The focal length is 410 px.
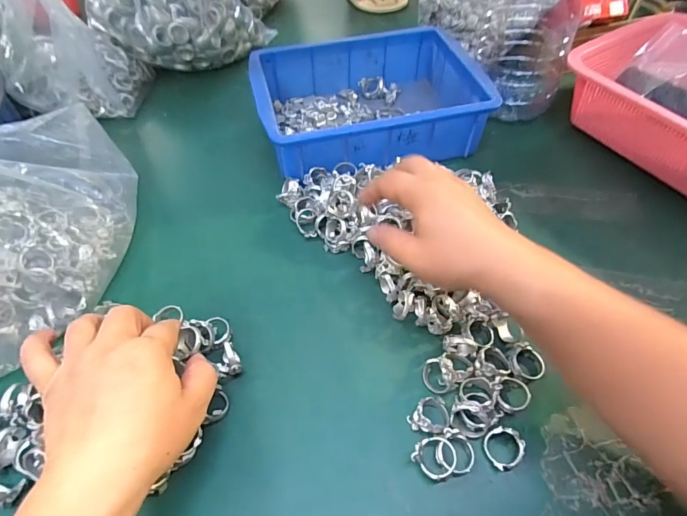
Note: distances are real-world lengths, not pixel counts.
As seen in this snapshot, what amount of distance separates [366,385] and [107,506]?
0.585 ft

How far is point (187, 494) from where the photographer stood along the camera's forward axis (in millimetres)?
273

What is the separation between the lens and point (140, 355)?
24.1 cm

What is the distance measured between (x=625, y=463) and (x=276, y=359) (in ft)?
0.847

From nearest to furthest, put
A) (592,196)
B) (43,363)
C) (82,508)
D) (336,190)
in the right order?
(82,508) → (43,363) → (336,190) → (592,196)

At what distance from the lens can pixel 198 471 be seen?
28.0 cm

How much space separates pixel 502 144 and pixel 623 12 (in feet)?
0.748

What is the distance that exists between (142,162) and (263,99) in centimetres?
16.6

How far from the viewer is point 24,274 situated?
13.21 inches

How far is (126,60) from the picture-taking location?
0.541m

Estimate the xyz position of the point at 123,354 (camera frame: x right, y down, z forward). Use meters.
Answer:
(-0.127, 0.056, 0.239)

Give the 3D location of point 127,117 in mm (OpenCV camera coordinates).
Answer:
(-268, -174, 513)

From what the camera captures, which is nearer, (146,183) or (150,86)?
(146,183)

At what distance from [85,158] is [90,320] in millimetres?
226

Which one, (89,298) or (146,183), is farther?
(146,183)

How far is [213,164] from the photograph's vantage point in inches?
18.72

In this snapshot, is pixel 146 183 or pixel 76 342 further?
pixel 146 183

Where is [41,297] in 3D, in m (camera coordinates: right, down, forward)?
(-0.249, 0.033, 0.342)

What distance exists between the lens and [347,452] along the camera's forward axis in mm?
287

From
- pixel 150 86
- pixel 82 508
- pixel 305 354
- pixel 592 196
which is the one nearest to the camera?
pixel 82 508

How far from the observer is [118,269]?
1.266 feet

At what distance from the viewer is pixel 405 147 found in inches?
17.30

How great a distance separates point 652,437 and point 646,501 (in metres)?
0.079
